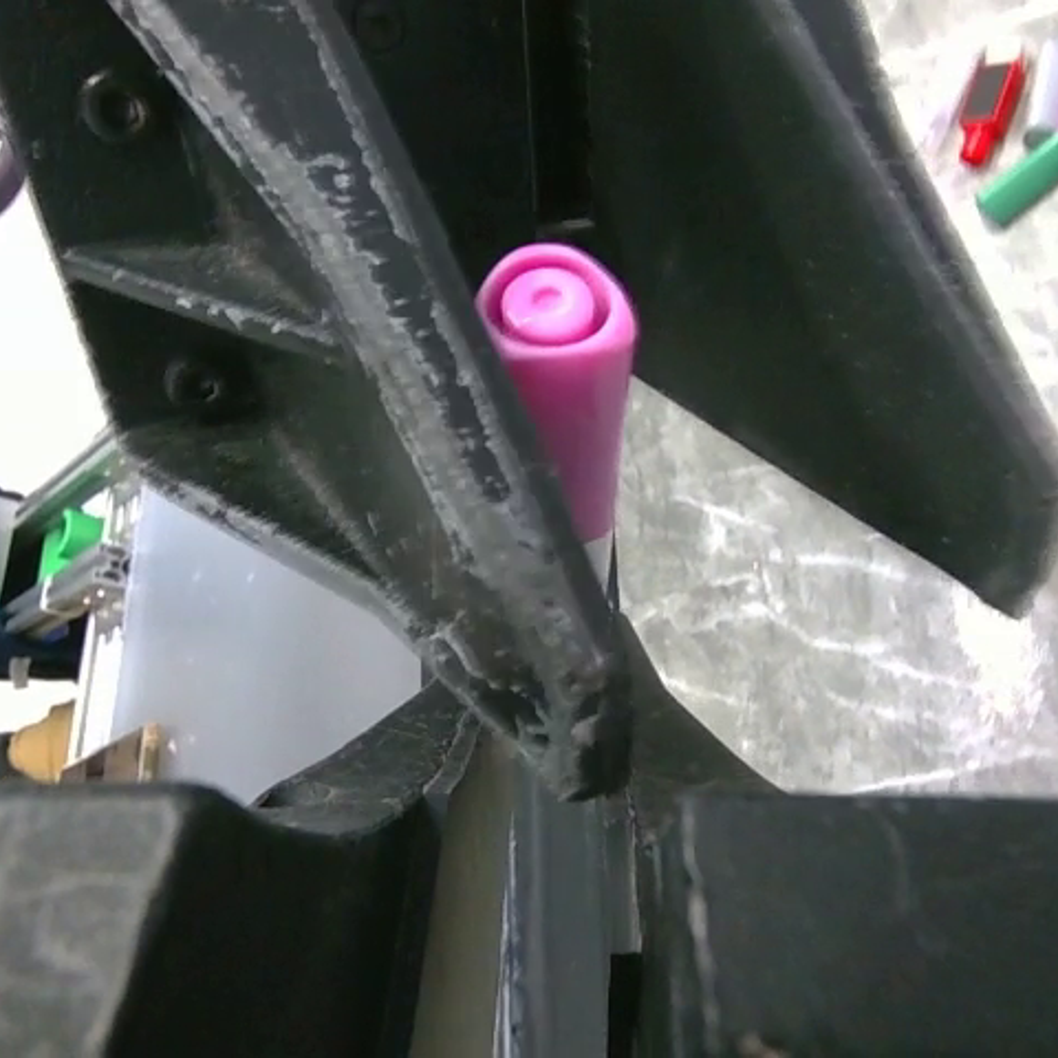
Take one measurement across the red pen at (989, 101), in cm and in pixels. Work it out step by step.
Real size ~ 1.8 cm
Edge pixels: (966, 92), (1015, 112)
Apparent size = sqrt((1015 - 966)**2 + (112 - 92)**2) = 53 px
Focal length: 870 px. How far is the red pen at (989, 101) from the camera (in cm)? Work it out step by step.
Distance from the camera = focal length * real size / apparent size = 870 * 1.8 / 53 = 29.5 cm
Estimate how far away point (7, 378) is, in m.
1.931
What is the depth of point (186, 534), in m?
0.650
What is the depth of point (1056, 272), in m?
0.270
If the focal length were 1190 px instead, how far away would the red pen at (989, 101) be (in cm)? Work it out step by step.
Distance from the camera = focal length * real size / apparent size = 1190 * 1.8 / 53 = 40.4 cm
